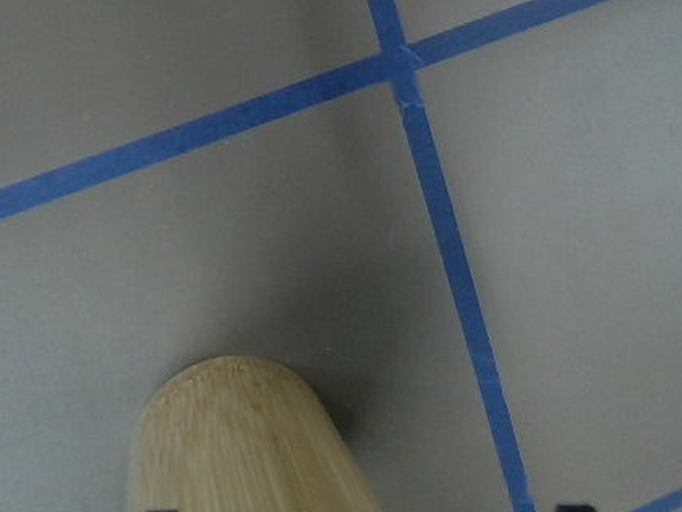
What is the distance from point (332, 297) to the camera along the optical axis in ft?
0.967

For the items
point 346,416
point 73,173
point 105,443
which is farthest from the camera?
point 346,416

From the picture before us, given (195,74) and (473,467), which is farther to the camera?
(473,467)

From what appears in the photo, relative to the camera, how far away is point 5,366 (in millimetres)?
270

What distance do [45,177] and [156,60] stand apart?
2.24 inches

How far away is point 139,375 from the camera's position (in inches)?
11.14

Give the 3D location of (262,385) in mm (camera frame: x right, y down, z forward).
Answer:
(-28, 47, 266)

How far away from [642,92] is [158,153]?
7.65 inches

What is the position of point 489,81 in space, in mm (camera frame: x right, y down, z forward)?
(57, -67, 290)

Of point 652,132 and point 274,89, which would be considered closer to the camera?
point 274,89

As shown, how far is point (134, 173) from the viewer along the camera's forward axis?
26.6 centimetres

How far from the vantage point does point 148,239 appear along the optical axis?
272mm

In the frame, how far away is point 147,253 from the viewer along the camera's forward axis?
0.273 metres

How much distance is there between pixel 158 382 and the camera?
286 millimetres

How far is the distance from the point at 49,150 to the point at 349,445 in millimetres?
166

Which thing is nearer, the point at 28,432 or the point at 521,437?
the point at 28,432

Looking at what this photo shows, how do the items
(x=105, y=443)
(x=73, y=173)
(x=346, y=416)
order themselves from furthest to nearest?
(x=346, y=416) > (x=105, y=443) > (x=73, y=173)

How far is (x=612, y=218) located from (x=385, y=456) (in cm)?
13.9

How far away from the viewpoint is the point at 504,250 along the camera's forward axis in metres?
0.308

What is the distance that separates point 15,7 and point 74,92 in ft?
0.107

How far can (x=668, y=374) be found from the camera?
34.2 centimetres

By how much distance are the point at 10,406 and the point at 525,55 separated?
237 millimetres

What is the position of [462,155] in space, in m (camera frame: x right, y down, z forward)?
(0.048, -0.039, 0.294)
